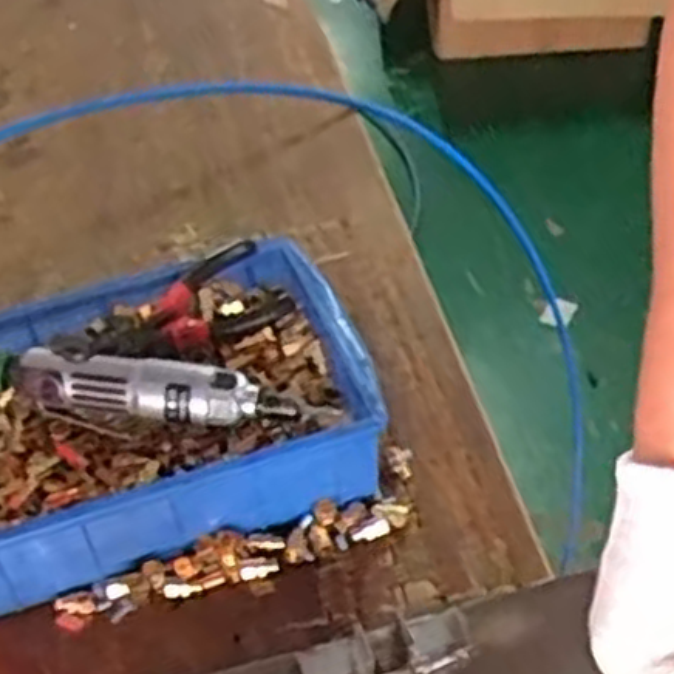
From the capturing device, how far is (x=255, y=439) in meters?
0.676

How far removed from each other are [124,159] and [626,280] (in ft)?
4.162

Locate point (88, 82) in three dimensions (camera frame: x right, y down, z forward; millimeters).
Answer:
(-257, -259, 1124)

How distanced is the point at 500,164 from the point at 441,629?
1.550m

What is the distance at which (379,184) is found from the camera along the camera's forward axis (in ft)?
3.136

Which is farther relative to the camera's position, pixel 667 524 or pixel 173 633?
pixel 173 633

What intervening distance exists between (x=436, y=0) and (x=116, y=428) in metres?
1.963

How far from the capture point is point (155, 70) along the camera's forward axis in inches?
44.35

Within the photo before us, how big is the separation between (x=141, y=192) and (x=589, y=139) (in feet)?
4.292

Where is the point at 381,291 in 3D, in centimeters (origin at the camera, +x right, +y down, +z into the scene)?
(3.5, -3.5, 86.0)

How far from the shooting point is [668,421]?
0.434 meters

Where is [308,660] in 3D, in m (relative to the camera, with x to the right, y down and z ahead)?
(-0.016, 0.189, 0.603)

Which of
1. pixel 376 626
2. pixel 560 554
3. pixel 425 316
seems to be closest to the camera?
pixel 376 626

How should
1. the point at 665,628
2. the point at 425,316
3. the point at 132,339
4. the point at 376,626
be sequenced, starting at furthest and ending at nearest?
the point at 425,316
the point at 132,339
the point at 376,626
the point at 665,628

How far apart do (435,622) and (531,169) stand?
5.071ft

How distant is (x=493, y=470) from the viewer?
28.68 inches

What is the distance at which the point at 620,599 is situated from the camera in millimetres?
433

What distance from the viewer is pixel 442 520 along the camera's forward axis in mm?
699

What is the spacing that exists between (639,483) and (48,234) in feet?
2.117

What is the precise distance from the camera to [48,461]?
2.255 feet

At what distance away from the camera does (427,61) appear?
8.028ft

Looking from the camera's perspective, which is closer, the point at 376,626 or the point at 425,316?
the point at 376,626

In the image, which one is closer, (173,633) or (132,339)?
(173,633)
